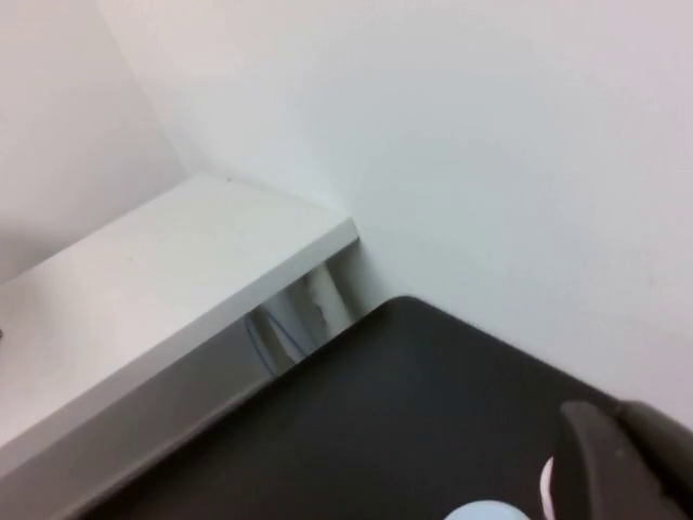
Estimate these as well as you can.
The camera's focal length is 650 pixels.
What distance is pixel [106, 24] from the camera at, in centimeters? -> The depth is 137.0 centimeters.
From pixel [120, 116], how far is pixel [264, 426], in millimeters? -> approx 940 millimeters
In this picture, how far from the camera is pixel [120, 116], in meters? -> It's roughly 1.429 meters from the lens.
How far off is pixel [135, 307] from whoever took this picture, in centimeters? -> The depth is 92.1 centimeters.
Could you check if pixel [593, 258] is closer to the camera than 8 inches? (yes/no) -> no
